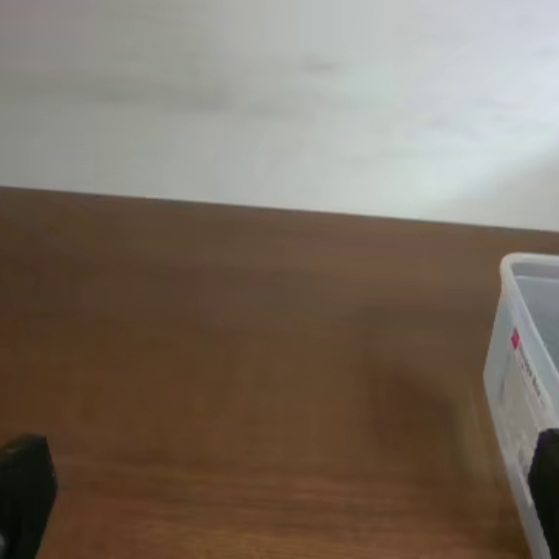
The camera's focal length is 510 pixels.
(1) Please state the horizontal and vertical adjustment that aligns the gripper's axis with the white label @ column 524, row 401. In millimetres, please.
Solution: Right: 128 mm and down: 112 mm
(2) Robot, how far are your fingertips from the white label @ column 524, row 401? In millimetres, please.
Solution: About 228 mm
